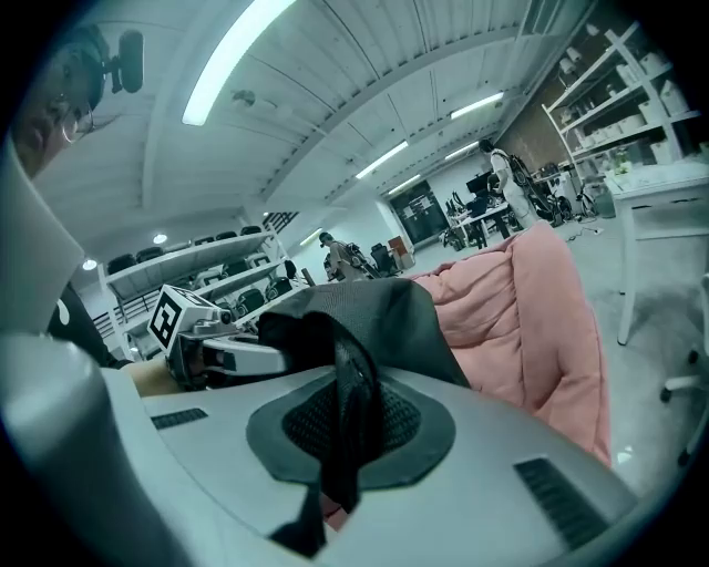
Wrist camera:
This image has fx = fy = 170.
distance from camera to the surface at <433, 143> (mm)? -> The depth is 3598 mm.
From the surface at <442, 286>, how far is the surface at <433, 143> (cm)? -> Somewhere around 536.0 cm.
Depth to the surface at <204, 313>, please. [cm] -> That's 16.9 cm.
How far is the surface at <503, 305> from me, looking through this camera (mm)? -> The camera is 337 mm from the surface at <503, 305>.
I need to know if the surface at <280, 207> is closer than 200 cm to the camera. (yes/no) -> No
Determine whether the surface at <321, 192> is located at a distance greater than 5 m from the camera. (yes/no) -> No
